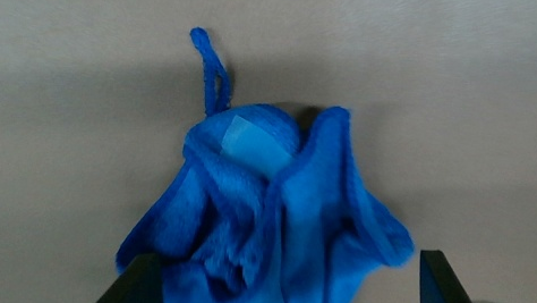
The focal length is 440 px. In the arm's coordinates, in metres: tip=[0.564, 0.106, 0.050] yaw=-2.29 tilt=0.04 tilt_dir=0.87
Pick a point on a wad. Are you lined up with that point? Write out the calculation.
Wad: at (260, 253)
Spot straight below the gripper: (297, 227)
Gap right in the picture: about -0.016 m
Gap up in the picture: about -0.010 m
Picture right, in the arm's axes = (cos(yaw), sin(yaw)) = (cos(-2.29), sin(-2.29)) = (-0.659, -0.752)
Picture up, in the arm's axes = (-sin(yaw), cos(yaw)) = (0.752, -0.659)
Move = gap right * picture right + gap up * picture up = -0.016 * (-0.659, -0.752) + (-0.010) * (0.752, -0.659) = (0.003, 0.019) m
Target = tip + move = (0.564, 0.106) + (0.003, 0.019) = (0.567, 0.125) m
Distance to move = sqrt(0.003^2 + 0.019^2) = 0.019 m
Lined up (within 0.02 m)? 0.019 < 0.02, so yes
